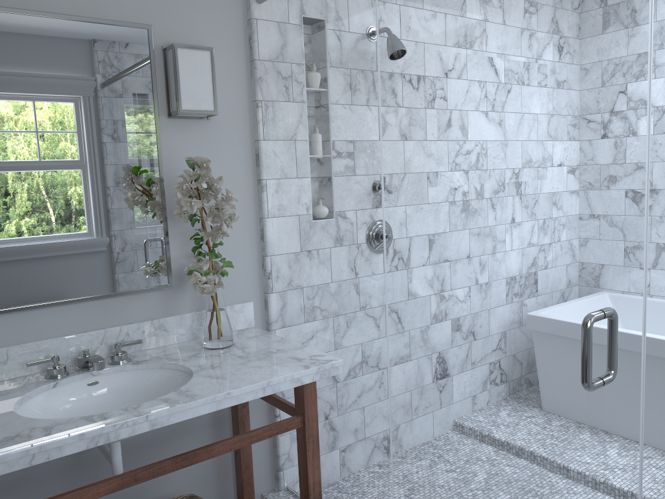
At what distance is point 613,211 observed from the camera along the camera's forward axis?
16.5 feet

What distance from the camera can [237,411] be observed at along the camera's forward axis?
235 centimetres

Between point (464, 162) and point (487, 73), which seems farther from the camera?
point (487, 73)

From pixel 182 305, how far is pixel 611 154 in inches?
173

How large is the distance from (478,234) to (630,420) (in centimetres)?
176

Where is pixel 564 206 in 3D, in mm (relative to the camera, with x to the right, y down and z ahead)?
(2081, -387, 5161)

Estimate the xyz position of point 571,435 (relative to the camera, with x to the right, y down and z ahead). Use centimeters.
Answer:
(158, 123, 381)

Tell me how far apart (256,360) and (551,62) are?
478 cm

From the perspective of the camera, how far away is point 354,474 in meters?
4.27

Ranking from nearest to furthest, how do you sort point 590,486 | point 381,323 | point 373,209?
point 590,486 < point 381,323 < point 373,209

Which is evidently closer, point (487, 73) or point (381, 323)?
point (381, 323)

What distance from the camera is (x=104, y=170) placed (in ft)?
6.70

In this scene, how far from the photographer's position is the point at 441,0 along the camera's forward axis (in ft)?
18.2

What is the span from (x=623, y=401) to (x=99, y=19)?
3.75 metres

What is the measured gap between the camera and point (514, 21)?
555cm

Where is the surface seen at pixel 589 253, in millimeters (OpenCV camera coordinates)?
(2248, 37, 5028)

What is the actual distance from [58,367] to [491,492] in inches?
105

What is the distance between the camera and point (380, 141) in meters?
5.43

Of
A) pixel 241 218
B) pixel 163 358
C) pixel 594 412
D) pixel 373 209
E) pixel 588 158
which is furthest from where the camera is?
pixel 588 158

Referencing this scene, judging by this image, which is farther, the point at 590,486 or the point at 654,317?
the point at 654,317

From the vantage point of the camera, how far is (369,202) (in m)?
4.91

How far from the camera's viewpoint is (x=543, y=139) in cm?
529

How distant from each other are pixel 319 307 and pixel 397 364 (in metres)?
0.81
